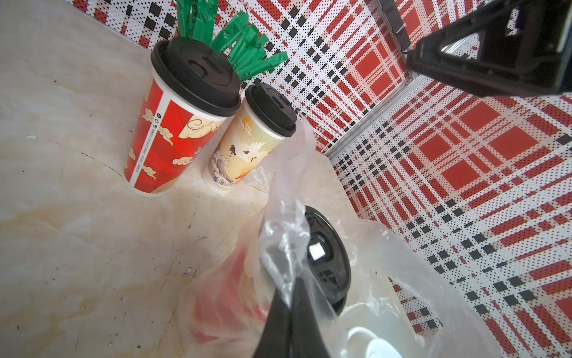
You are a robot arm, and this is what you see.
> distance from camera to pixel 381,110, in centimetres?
84.3 centimetres
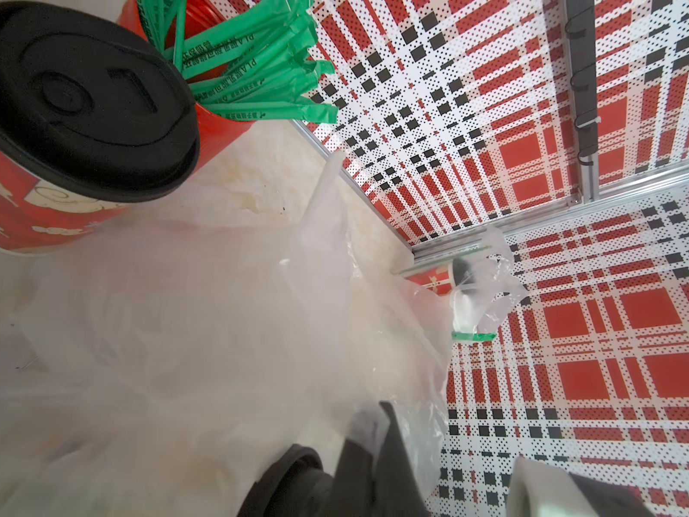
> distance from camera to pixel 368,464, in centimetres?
6.9 centimetres
